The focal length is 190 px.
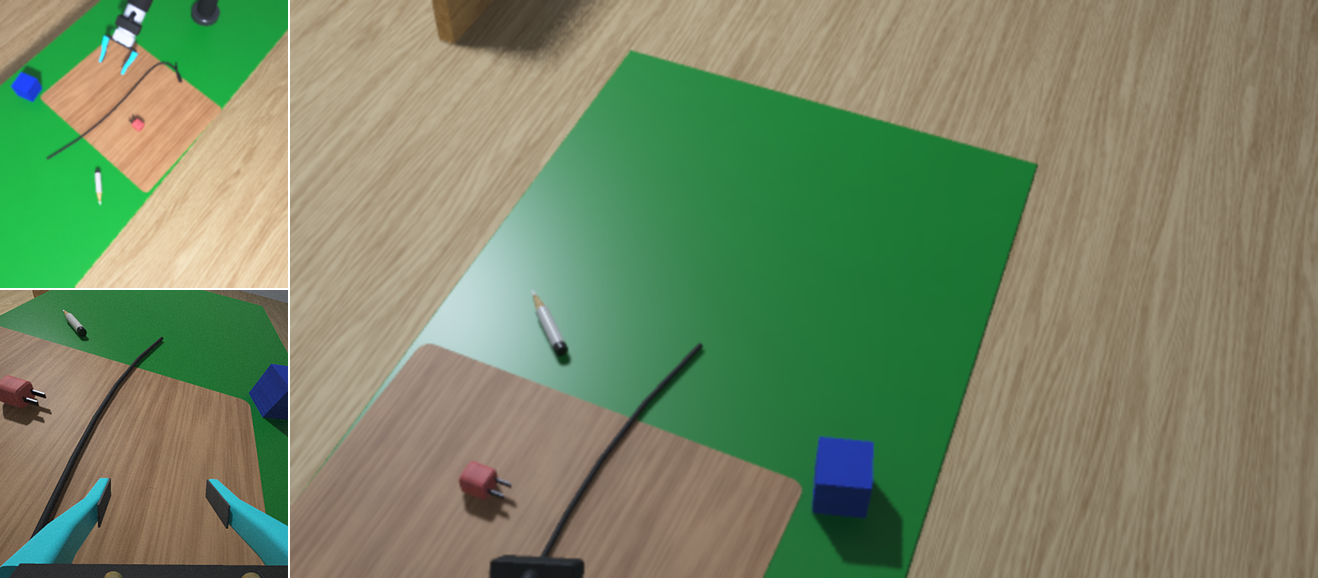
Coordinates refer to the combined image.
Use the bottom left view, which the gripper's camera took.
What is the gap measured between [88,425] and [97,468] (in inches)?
1.87

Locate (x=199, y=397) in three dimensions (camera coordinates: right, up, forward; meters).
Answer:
(0.076, 0.051, 0.256)

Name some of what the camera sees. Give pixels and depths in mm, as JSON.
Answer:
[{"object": "cube", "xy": [285, 392], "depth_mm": 220}, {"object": "charger", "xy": [17, 392], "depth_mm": 180}, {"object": "marker", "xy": [75, 324], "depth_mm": 302}]

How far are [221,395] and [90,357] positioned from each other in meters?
0.197

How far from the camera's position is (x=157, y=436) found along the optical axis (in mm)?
203

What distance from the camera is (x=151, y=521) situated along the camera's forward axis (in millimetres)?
149

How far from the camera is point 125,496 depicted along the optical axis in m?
0.158

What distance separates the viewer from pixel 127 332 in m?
0.339

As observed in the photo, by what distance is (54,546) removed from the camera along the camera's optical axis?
0.195 feet

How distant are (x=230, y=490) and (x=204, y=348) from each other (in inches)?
10.76

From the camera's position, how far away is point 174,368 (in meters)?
0.291

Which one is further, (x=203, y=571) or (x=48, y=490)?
(x=48, y=490)

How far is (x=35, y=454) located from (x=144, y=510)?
0.108m

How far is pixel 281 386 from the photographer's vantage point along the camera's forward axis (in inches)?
8.91

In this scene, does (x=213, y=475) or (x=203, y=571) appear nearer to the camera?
(x=203, y=571)

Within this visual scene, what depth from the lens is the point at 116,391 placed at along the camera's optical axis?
9.33 inches

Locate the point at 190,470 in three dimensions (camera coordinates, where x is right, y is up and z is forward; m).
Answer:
(0.046, -0.036, 0.183)

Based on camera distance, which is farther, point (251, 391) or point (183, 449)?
point (251, 391)
